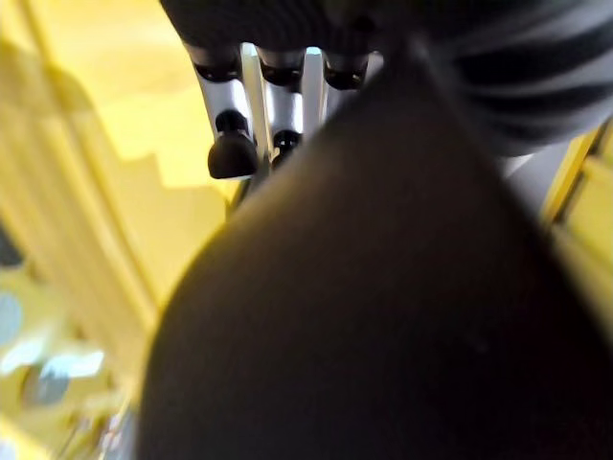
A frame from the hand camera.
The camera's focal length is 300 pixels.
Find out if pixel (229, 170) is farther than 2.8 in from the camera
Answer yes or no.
Yes.
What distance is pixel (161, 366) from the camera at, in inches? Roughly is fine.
About 2 in.
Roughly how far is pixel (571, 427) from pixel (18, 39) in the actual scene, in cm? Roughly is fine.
About 17 cm.
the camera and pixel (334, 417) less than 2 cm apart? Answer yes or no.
No.
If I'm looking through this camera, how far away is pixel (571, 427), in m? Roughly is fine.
About 0.03 m.
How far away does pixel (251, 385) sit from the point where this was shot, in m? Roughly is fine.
About 0.04 m.
